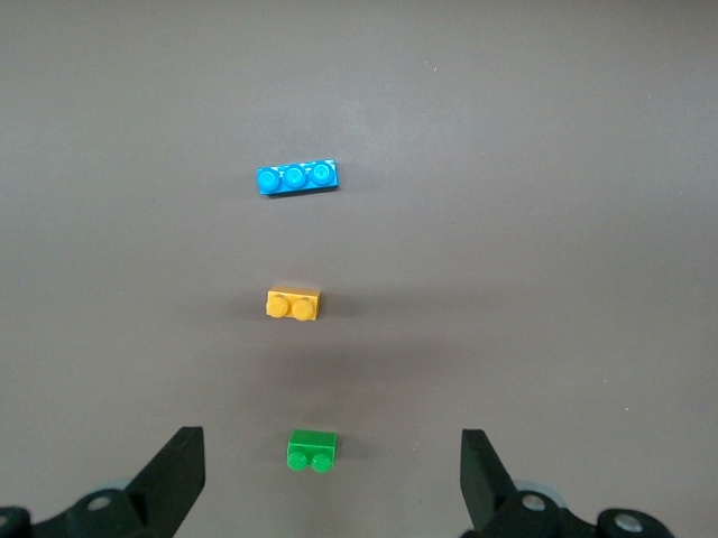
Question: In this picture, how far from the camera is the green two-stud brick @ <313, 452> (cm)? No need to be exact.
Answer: Approx. 57 centimetres

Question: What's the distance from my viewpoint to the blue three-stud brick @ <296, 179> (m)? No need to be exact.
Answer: Approx. 0.51 metres

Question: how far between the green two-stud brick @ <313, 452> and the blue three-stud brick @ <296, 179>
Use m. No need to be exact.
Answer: Approx. 0.35 metres

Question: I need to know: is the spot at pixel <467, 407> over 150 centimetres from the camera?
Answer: No

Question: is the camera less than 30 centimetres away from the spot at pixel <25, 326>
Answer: No

